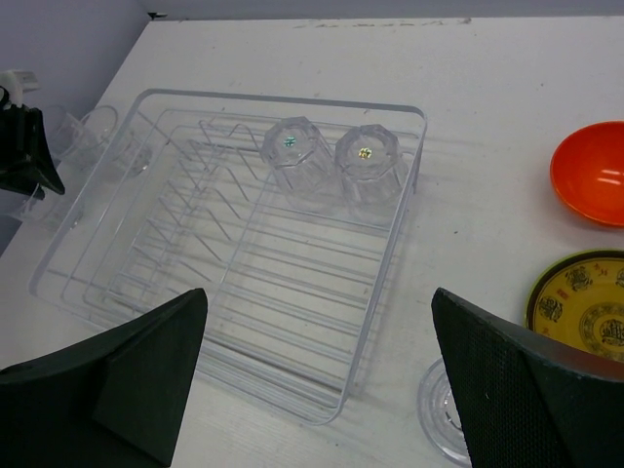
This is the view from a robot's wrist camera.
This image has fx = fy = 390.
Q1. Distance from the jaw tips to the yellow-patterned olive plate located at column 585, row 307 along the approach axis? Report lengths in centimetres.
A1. 9.6

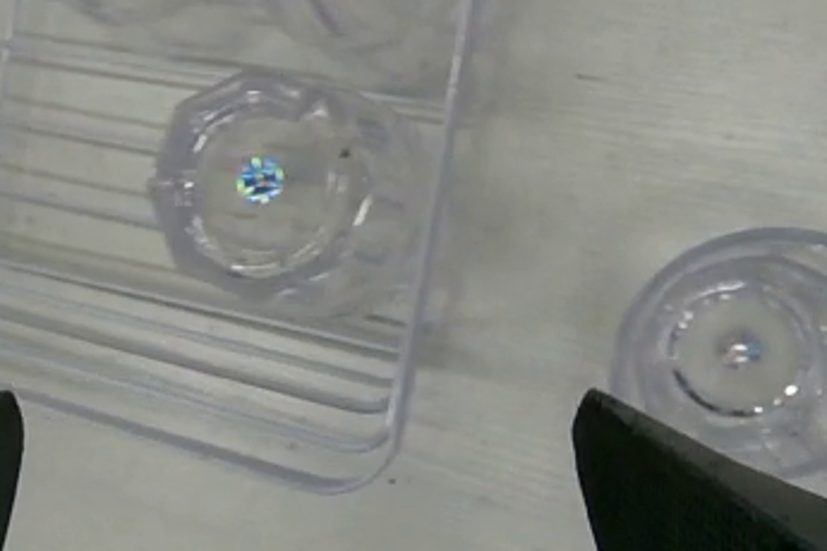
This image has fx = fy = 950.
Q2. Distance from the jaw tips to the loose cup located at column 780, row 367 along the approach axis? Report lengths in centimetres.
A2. 10.2

